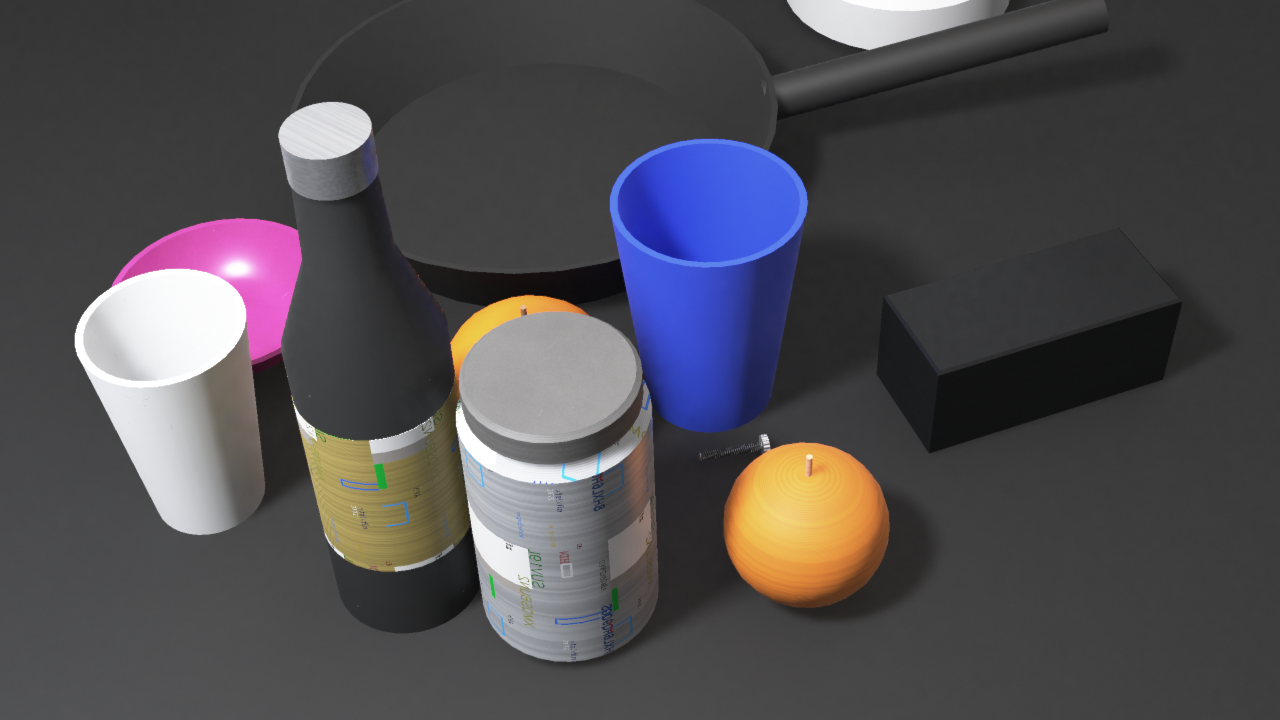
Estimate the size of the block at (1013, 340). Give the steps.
Actual span ≈ 13.0 cm
Opposite edges: (882, 382), (1172, 290)
Span in pixels = √((1172 - 882)² + (382 - 290)²) = 304 px
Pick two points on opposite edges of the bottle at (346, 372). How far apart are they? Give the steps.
Actual span ≈ 5.8 cm
Opposite edges: (290, 386), (450, 348)
Span in pixels = √((450 - 290)² + (386 - 348)²) = 164 px
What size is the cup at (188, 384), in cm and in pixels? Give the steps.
Actual span ≈ 11.1 cm
Opposite edges: (134, 277), (253, 510)
Span in pixels = √((253 - 134)² + (510 - 277)²) = 262 px
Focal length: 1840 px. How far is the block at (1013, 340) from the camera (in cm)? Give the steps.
Depth = focal length × actual span / span in pixels = 1840 × 13.0 / 304 = 78.7 cm
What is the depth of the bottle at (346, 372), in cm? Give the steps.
Depth = focal length × actual span / span in pixels = 1840 × 5.8 / 164 = 65.1 cm
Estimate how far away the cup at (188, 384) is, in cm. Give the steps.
Depth = focal length × actual span / span in pixels = 1840 × 11.1 / 262 = 78.0 cm
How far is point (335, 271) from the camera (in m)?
0.617
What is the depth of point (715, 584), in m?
0.750
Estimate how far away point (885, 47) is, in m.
0.912
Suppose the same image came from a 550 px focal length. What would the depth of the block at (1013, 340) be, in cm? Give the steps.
Depth = focal length × actual span / span in pixels = 550 × 13.0 / 304 = 23.5 cm
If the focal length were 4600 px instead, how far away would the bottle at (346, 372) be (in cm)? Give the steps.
Depth = focal length × actual span / span in pixels = 4600 × 5.8 / 164 = 162.7 cm
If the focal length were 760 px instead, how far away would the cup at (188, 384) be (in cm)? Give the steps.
Depth = focal length × actual span / span in pixels = 760 × 11.1 / 262 = 32.2 cm
